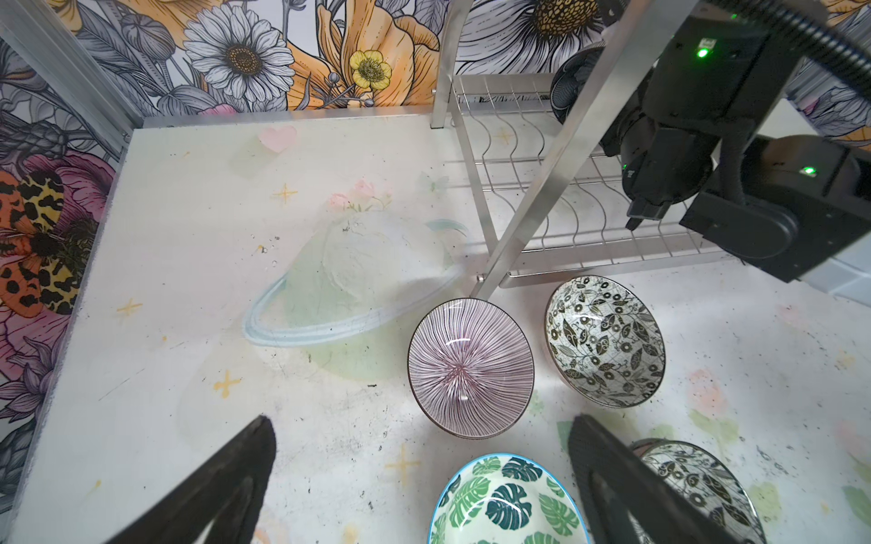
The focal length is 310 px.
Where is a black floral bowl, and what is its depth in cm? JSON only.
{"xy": [606, 348], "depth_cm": 33.2}
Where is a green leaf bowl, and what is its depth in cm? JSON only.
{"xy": [503, 501], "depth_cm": 26.9}
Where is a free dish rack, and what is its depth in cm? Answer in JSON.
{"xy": [551, 202], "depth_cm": 20.4}
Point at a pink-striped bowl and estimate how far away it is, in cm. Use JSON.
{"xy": [470, 354], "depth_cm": 31.8}
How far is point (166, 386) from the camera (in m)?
0.294
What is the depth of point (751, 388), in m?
0.341
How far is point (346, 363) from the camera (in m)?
0.317
